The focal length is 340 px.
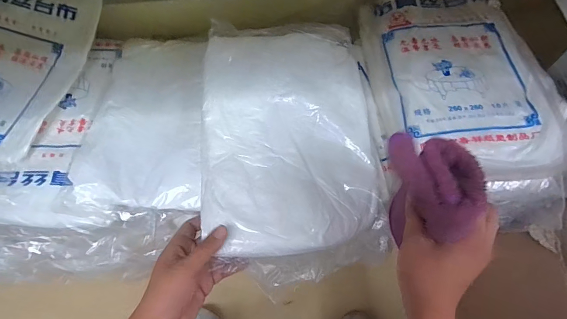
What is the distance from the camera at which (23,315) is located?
0.896 m

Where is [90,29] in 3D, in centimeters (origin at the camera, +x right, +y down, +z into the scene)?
(-30.9, -20.8, 55.1)

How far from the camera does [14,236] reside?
0.477 meters

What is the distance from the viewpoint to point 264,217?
0.428 metres

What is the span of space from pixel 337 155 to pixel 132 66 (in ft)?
1.242

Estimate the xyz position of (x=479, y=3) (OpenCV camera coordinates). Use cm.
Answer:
(31.3, -24.8, 54.7)

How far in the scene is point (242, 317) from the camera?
89.6cm

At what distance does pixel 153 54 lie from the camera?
59.3 cm

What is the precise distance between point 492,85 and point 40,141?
666mm

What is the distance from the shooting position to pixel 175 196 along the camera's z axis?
0.479 meters

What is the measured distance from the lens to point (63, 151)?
0.506m

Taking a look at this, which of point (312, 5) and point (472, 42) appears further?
point (312, 5)

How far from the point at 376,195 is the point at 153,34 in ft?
1.592

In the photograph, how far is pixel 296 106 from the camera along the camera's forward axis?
1.569ft

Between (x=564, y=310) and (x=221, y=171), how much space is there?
51.1 centimetres

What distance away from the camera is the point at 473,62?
1.647 ft

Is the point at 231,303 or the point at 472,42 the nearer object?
the point at 472,42

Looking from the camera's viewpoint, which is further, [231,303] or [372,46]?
[231,303]

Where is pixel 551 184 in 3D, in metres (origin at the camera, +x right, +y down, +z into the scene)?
(0.364, 0.033, 0.466)

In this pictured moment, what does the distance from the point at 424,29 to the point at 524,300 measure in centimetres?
44.5

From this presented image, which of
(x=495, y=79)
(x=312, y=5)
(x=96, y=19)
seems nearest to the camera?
(x=495, y=79)

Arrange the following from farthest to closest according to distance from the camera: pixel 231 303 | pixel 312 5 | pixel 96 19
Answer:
pixel 231 303, pixel 312 5, pixel 96 19

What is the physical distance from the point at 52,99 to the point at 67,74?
4.8 centimetres
